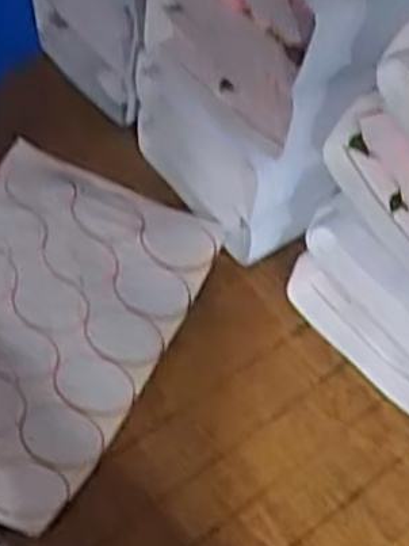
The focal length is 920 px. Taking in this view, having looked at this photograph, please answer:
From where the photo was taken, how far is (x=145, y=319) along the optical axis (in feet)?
2.601

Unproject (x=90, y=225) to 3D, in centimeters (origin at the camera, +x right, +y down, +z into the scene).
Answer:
(-10.2, -4.2, 83.0)

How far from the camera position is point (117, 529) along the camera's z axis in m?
0.711

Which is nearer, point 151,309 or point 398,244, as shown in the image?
point 398,244

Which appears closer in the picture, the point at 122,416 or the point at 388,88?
the point at 388,88

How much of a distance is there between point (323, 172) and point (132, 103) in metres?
0.210

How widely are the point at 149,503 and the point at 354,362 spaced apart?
0.699ft

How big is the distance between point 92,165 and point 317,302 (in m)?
0.281

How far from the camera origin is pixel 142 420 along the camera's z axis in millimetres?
754

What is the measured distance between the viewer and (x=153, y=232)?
2.763 feet

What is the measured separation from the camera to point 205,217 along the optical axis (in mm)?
835

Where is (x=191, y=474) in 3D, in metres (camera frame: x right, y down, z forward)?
(-0.011, 0.164, 0.739)

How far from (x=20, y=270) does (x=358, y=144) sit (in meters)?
0.313

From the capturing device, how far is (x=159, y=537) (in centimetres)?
71.0

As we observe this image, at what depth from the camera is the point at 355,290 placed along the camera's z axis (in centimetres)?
74.8

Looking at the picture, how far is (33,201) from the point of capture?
0.836 meters

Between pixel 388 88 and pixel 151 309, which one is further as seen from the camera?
pixel 151 309

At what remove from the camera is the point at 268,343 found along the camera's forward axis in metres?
0.798

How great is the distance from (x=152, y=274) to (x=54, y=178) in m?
0.131

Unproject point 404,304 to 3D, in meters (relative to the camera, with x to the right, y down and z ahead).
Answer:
(0.156, 0.025, 0.714)

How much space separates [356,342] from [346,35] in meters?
0.253
